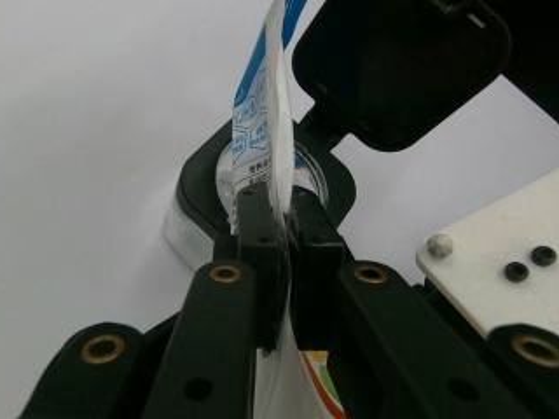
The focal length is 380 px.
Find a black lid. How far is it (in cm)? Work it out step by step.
Pixel: (397, 58)
Opposite edges: (296, 75), (496, 75)
Size in the image = 496 - 296 = 200 px
Actual size ~ 8.5 cm
Distance = focal length * actual size / size in the image = 380 * 8.5 / 200 = 16.1 cm
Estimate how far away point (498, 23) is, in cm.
13.8
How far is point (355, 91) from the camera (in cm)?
18.0
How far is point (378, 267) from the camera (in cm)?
7.6
